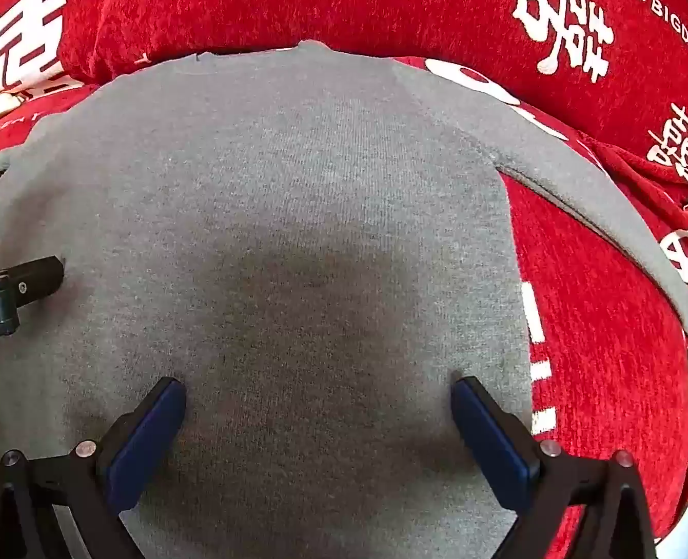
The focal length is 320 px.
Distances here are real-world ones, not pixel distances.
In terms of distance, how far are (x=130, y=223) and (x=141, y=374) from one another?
85 mm

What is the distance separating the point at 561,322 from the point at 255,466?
165 mm

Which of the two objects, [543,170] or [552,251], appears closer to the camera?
[552,251]

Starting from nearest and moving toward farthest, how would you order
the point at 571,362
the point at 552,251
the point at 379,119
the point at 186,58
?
the point at 571,362, the point at 552,251, the point at 379,119, the point at 186,58

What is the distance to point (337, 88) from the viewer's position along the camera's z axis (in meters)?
0.23

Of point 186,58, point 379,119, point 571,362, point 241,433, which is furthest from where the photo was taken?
point 186,58

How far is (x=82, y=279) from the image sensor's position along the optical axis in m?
0.12

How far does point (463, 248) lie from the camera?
0.15 meters

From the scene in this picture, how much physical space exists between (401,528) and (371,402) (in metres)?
0.05

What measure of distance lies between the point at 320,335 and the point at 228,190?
0.09 m

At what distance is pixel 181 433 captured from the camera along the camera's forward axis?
10.1 cm

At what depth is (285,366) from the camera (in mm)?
118

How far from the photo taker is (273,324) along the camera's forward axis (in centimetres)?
12.5

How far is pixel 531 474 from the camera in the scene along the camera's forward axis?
60 millimetres

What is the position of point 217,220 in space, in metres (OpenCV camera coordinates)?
(-0.062, -0.030, 0.146)

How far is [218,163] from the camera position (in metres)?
0.16

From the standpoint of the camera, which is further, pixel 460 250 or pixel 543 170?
pixel 543 170

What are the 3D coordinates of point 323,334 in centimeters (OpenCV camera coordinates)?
(-0.8, 2.2, 12.5)

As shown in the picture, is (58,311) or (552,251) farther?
(552,251)

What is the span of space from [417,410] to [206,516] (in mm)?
93

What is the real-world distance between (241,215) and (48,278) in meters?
0.11

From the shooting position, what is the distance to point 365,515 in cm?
9.4

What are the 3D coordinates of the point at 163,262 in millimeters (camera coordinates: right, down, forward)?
(-86, -9, 134)
